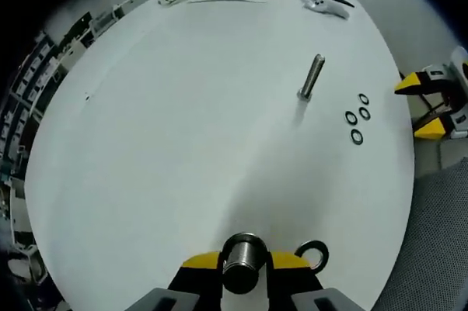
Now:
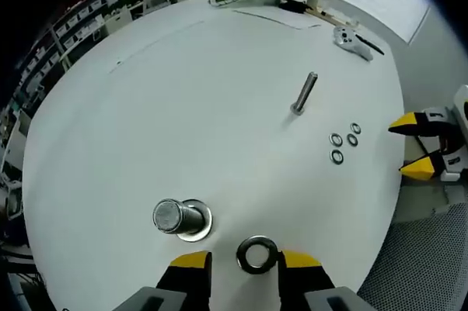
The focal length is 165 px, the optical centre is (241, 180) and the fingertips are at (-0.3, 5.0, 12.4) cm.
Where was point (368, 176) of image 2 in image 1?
[387, 146]
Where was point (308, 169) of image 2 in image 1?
[335, 159]
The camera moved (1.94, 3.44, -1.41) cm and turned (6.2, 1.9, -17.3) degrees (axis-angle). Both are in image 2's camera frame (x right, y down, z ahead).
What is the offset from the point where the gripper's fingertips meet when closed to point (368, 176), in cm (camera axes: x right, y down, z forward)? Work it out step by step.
In image 1: (387, 146)
Lens distortion: too large to triangulate
Depth ≈ 16.6 cm
Right of the camera ≈ 16.2 cm
Down from the camera ≈ -0.5 cm
From the fingertips = (right, down, depth) - fingertips = (16.2, -0.5, 16.6) - (-0.3, 5.0, 12.4) = (16.5, -5.5, 4.2) cm
If I closed now, would that point be between the fingertips? no
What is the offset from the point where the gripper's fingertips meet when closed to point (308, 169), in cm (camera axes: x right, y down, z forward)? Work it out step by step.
In image 1: (335, 159)
Lens distortion: significant, but it mostly cancels in the depth
With the camera's turn undone = (335, 159) rotated by (-6.2, -1.9, 17.3) degrees = (327, 204)
Shift in y = 204 - 169 = 35 px
Pixels from centre = 204 - 180 = 24 px
Depth = (focal length · move down - pixels from centre · move ahead) / shift = (165 · 3.44 - 24 · (-1.41)) / 35 = (567.6 - (-33.84)) / 35 = 601.44 / 35 = 17.2 cm
Right of the camera ≈ 7.4 cm
Down from the camera ≈ -1.2 cm
From the fingertips = (right, down, depth) - fingertips = (7.4, -1.2, 17.2) - (-0.3, 5.0, 12.4) = (7.7, -6.2, 4.8) cm
If I closed now, would that point be between the fingertips? no
